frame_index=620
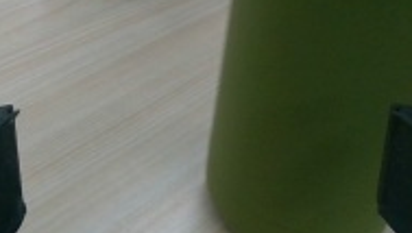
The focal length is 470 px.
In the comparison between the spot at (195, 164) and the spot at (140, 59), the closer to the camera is the spot at (195, 164).
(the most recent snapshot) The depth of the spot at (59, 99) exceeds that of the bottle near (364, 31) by 121 mm.
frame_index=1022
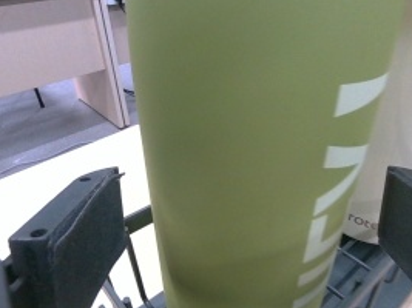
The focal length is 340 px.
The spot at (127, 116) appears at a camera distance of 1862 mm.
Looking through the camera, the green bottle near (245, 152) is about 73 mm away.
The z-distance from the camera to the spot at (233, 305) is 100 mm.
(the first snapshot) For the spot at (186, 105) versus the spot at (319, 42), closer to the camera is the spot at (319, 42).
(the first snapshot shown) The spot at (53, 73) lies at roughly 242 mm from the camera.
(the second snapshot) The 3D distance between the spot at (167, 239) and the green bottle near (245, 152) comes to 45 mm.
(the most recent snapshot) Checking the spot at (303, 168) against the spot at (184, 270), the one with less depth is the spot at (303, 168).
